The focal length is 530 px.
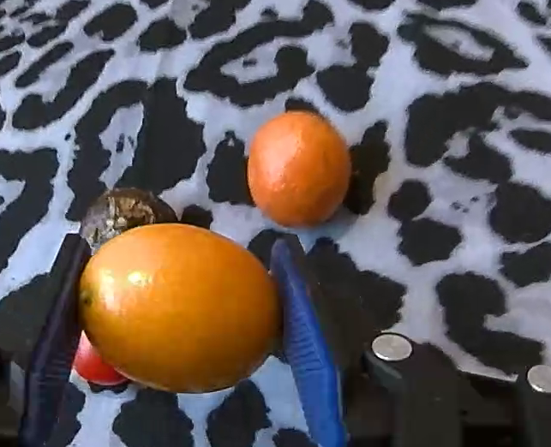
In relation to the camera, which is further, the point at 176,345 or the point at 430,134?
the point at 430,134

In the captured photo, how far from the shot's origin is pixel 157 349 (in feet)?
0.324

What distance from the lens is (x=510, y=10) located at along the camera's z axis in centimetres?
21.8

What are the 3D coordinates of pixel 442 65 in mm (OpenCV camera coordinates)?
(73, -64, 211)

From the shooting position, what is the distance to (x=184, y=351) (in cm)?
10.0

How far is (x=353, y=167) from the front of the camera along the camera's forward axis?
0.661 ft

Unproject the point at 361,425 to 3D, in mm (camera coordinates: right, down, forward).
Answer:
(13, 29, 72)

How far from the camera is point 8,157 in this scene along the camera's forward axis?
24.3 centimetres

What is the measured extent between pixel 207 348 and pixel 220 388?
1.7cm

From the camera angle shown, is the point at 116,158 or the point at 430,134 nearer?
the point at 430,134

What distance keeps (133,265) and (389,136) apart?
13.3cm

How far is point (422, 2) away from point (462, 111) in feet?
0.230

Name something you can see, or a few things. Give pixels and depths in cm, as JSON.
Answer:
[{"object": "yellow-orange oval citrus", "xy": [182, 308], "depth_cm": 9.8}]

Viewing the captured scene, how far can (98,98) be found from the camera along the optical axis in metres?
0.245

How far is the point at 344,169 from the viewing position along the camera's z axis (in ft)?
0.576

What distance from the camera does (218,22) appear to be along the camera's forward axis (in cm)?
25.7

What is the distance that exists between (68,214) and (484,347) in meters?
0.175

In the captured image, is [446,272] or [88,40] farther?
[88,40]
